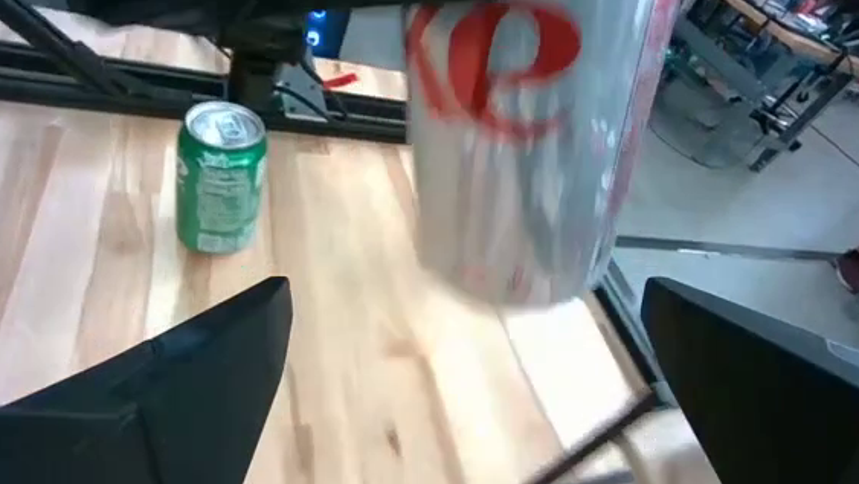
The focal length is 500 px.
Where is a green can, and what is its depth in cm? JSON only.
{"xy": [220, 156], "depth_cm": 35.1}
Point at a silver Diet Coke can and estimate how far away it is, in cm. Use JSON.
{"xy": [536, 63], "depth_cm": 10.1}
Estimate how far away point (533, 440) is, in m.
0.41
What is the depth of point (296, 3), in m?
0.12
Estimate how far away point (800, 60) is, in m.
2.62
